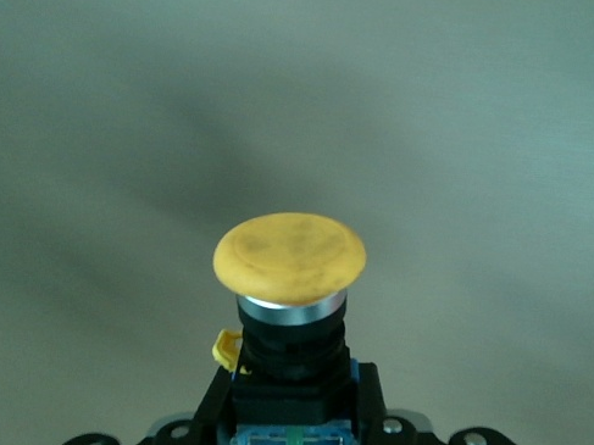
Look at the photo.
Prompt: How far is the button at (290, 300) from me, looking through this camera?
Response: Looks like 11.4 cm.

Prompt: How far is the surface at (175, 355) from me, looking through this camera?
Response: Looks like 36.3 cm.

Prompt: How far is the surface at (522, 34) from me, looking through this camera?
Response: Looks like 25.7 cm.

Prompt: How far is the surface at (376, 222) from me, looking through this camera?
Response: Looks like 30.4 cm.

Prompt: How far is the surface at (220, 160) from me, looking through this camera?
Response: Looks like 31.5 cm.

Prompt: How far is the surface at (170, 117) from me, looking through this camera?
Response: Looks like 31.4 cm.

